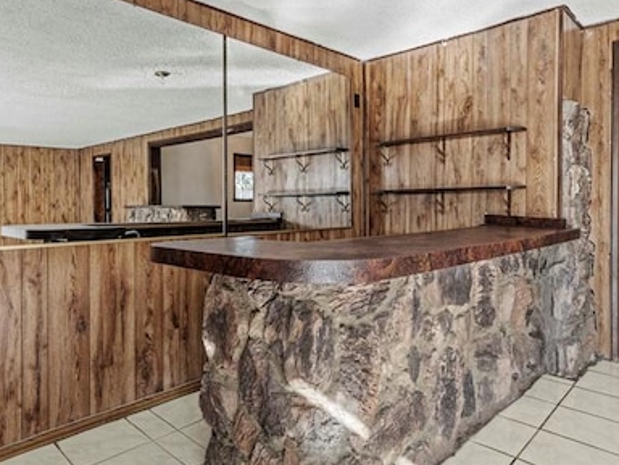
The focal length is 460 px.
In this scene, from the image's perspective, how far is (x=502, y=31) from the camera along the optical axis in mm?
3083

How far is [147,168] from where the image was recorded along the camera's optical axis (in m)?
2.61

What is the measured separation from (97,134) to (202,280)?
40.3 inches

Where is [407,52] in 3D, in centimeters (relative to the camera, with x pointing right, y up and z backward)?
(79, 146, -364)

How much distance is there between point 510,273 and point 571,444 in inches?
34.3

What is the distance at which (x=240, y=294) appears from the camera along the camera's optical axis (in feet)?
5.51

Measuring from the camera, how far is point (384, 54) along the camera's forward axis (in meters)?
3.75

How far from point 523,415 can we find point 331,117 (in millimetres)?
2500

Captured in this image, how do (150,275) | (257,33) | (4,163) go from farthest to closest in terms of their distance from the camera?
1. (257,33)
2. (150,275)
3. (4,163)

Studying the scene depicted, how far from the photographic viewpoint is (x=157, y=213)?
2.69 metres

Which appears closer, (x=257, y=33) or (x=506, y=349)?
(x=506, y=349)

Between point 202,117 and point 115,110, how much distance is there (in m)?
0.62

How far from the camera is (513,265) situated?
2666mm

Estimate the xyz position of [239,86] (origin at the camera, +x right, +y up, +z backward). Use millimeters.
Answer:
(-483, 1007, -3083)

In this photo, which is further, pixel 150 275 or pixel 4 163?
pixel 150 275

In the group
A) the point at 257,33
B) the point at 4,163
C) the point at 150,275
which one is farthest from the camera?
the point at 257,33

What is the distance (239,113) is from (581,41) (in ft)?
8.07

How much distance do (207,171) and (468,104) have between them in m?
1.94

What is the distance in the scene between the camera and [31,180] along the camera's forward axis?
2.11m

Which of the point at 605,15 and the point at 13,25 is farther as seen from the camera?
the point at 605,15

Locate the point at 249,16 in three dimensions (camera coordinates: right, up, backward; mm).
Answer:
(-405, 1439, -2970)

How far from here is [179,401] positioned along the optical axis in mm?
2696

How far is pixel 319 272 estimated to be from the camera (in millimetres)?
1287
